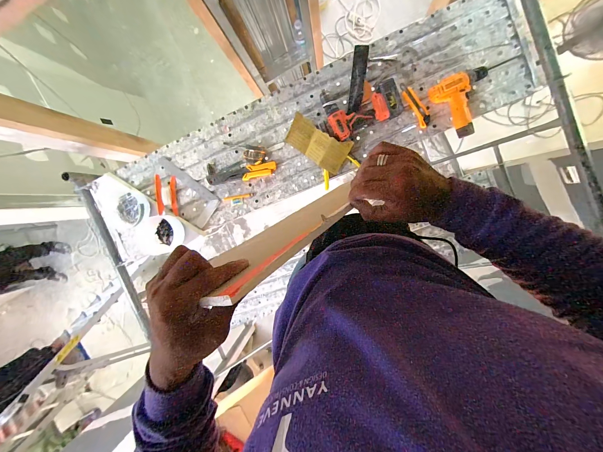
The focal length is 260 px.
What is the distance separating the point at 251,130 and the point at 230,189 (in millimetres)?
246

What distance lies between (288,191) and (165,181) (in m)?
0.511

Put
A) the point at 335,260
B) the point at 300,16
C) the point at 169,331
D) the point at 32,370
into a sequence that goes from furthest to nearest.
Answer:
1. the point at 32,370
2. the point at 300,16
3. the point at 335,260
4. the point at 169,331

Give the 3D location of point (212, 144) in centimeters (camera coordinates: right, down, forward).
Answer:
(-35.7, -32.5, 102.3)

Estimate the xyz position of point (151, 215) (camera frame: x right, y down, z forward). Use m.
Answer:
(-0.622, -0.043, 1.061)

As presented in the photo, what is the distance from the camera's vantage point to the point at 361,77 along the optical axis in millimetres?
898

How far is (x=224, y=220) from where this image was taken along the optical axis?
1061mm

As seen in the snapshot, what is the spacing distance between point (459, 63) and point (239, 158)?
2.858ft

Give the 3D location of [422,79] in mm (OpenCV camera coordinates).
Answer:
(432, -526, 913)

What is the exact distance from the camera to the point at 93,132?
1180 millimetres

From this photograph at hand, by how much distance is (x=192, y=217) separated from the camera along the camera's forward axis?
1.085 metres

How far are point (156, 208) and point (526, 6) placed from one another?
155.5 centimetres

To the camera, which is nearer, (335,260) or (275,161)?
(335,260)

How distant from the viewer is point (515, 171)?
182.6 cm

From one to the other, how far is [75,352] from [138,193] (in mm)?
1926

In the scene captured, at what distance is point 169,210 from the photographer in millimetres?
1077

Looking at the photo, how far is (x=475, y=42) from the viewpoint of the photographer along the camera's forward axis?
2.922 ft

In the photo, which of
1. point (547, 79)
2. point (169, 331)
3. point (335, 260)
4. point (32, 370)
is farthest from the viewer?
point (32, 370)

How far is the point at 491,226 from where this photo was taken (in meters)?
0.327

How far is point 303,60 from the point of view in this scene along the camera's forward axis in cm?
145.8

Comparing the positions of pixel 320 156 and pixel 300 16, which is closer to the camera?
pixel 320 156

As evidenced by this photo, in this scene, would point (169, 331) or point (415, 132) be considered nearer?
point (169, 331)

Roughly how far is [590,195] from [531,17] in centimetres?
65.9
